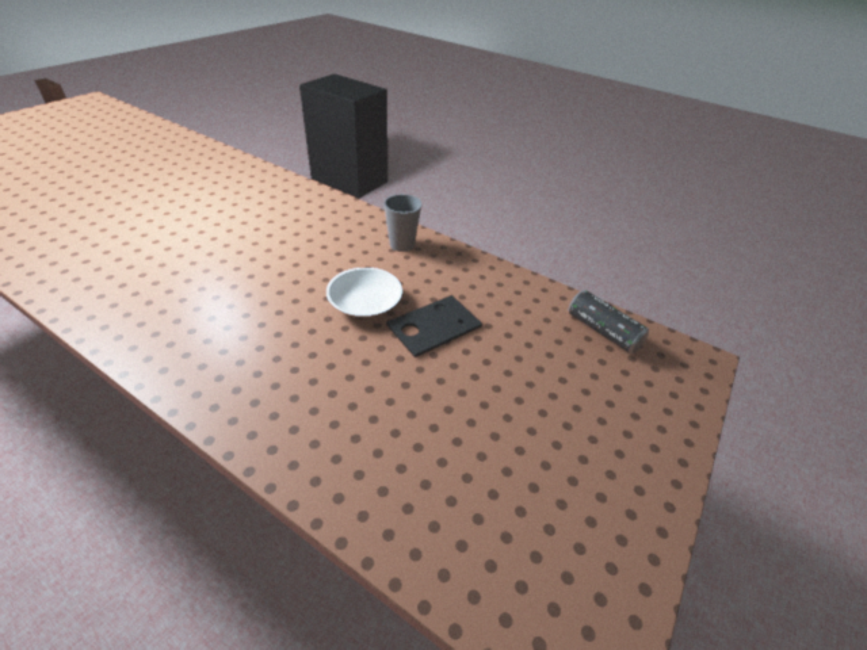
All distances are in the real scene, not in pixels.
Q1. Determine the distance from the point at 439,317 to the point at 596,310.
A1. Approximately 27.4cm.

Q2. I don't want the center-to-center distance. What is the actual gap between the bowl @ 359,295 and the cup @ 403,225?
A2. Approximately 10.5cm.

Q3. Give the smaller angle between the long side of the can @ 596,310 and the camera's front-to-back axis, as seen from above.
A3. Approximately 45 degrees.

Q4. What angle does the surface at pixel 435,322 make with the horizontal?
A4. Approximately 0 degrees.

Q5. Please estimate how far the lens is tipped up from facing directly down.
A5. Approximately 47 degrees.

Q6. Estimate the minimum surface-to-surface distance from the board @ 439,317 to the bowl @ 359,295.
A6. Approximately 1.6cm.

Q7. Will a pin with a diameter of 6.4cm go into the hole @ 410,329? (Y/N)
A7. N.

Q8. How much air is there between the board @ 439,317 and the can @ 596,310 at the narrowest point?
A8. Approximately 16.2cm.

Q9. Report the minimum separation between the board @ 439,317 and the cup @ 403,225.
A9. Approximately 16.8cm.

